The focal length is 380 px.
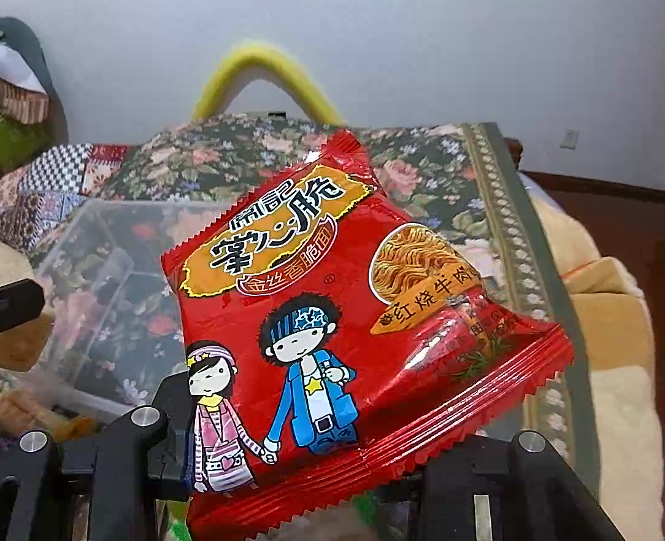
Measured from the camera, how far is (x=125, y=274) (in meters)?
0.30

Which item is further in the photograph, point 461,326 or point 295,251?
point 295,251

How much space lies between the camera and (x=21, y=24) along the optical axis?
866mm

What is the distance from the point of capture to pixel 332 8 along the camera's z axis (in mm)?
1006

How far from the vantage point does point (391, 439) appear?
6.9 cm

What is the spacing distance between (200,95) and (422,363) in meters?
1.40

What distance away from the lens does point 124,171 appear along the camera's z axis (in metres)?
0.46

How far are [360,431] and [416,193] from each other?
37.3cm

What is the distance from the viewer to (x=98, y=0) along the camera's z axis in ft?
2.96

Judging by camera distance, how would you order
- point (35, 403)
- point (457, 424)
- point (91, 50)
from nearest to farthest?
point (457, 424) → point (35, 403) → point (91, 50)

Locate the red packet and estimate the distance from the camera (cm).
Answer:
(351,332), 8.5 cm

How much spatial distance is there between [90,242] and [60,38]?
140.8cm

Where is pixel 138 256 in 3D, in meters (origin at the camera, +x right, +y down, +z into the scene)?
(-0.164, -0.011, 0.293)

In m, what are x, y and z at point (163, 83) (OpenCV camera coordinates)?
(-0.602, -0.690, 1.169)

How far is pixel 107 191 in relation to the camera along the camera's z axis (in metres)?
0.43

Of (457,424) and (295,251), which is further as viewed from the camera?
(295,251)

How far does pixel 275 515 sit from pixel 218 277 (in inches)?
2.68

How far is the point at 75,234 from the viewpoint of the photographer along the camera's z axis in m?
0.24
